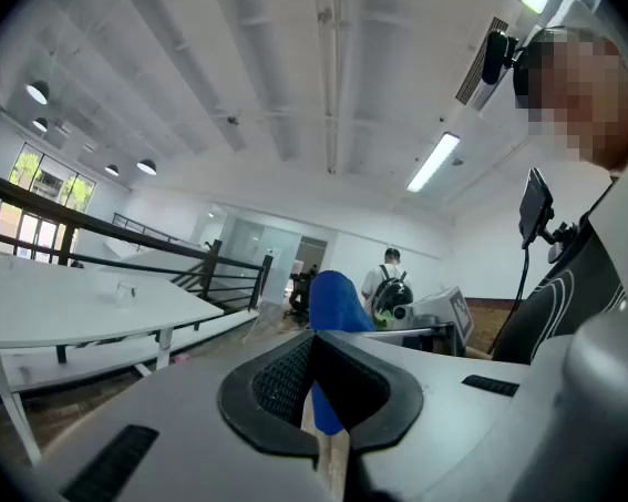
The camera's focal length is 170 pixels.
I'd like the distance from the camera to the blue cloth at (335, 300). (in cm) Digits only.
15.9
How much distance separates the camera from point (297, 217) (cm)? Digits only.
382.6
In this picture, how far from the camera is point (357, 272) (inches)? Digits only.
141.0
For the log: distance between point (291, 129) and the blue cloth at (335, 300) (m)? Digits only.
4.057
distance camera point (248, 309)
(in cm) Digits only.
353.8
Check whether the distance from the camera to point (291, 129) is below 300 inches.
yep
